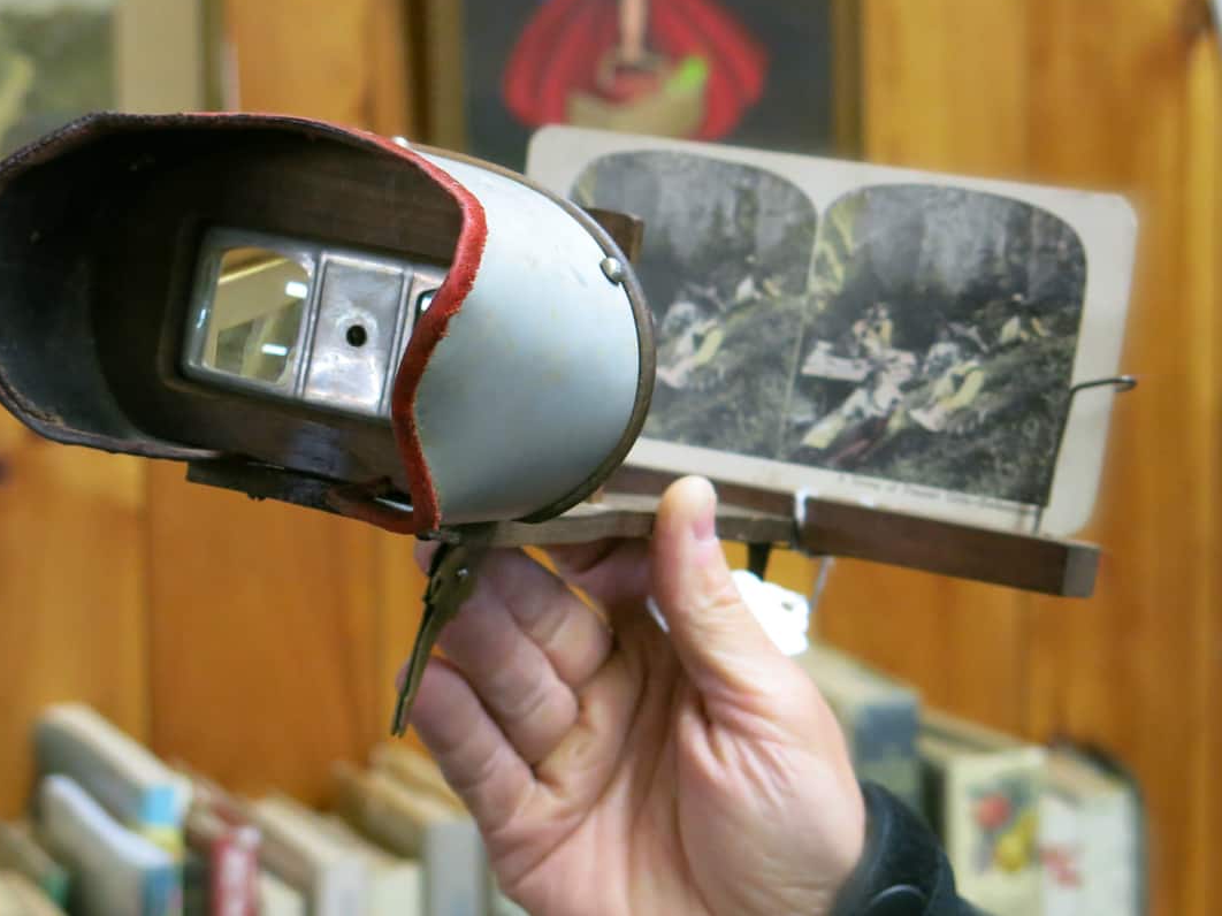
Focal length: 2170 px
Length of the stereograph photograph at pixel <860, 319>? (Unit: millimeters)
Approximately 166 mm.
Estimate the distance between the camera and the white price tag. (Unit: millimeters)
Approximately 576 mm.
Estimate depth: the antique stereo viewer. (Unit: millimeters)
Approximately 501 mm.
